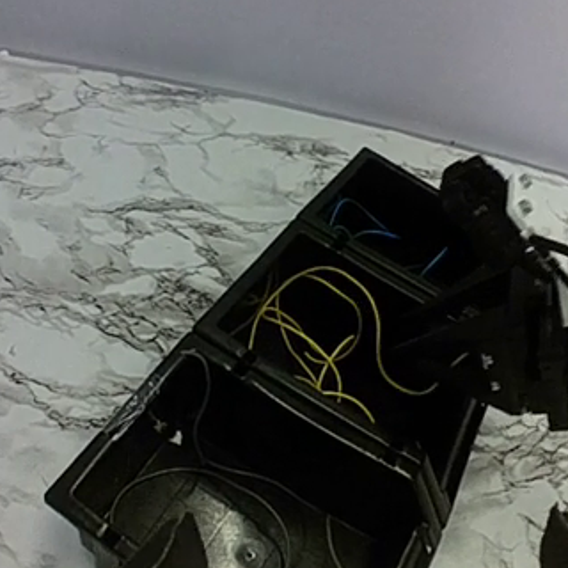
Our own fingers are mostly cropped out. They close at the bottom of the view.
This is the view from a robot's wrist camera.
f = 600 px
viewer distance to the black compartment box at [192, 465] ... 32.6 cm
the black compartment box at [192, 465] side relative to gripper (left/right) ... left
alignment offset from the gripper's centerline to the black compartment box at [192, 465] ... 10.5 cm to the left and 17.1 cm down
